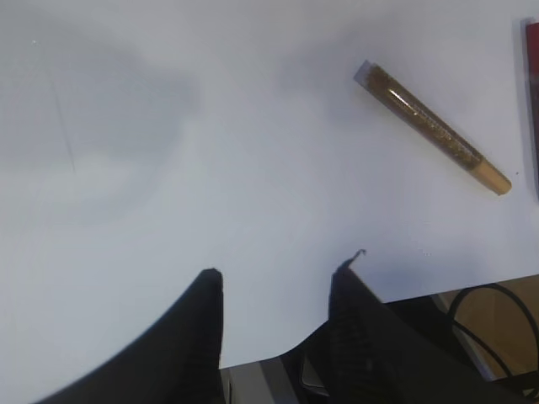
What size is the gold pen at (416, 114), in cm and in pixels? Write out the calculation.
Physical span: about 13.6 cm
Opposite edges: (359, 67), (509, 191)
Span in pixels = sqrt((509 - 359)^2 + (191 - 67)^2) = 195 px
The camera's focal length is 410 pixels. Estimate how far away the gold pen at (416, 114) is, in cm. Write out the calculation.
Depth = focal length * physical span / span in pixels = 410 * 13.6 / 195 = 28.6 cm
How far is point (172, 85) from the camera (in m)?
0.240
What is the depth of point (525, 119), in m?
0.291
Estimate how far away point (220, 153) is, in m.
0.254
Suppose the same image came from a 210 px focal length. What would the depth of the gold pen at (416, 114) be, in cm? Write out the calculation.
Depth = focal length * physical span / span in pixels = 210 * 13.6 / 195 = 14.6 cm
